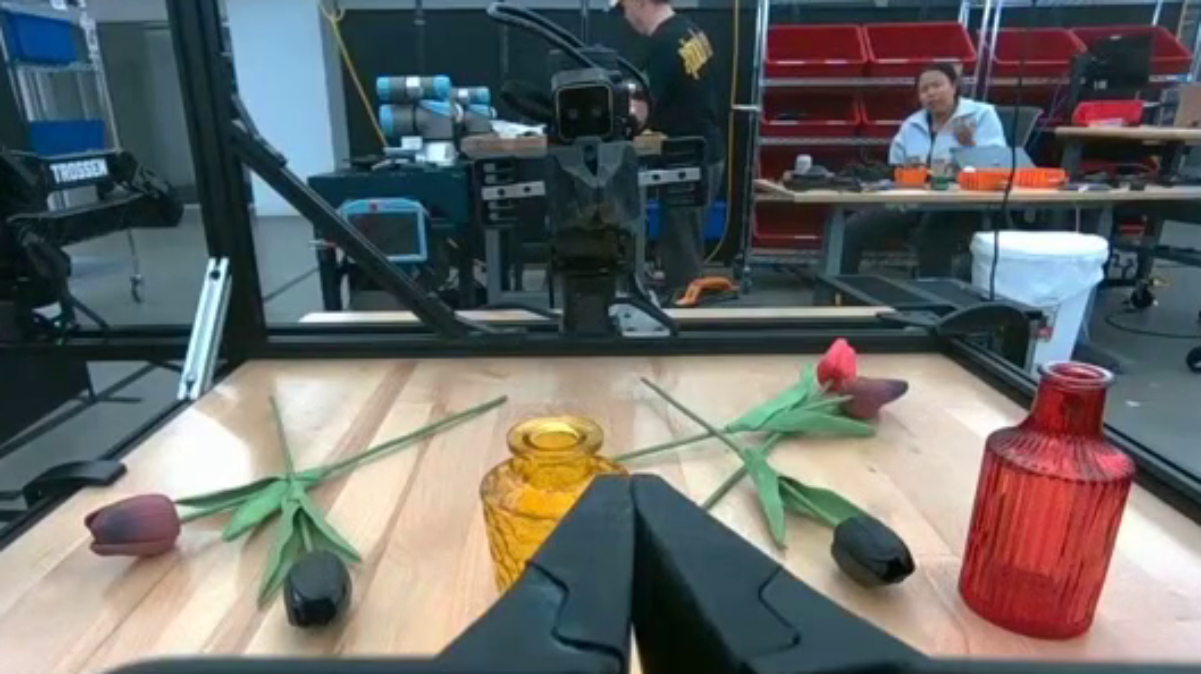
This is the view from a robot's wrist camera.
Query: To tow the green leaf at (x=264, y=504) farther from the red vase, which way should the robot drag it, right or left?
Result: left
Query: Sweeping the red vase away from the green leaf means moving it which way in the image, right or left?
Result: right
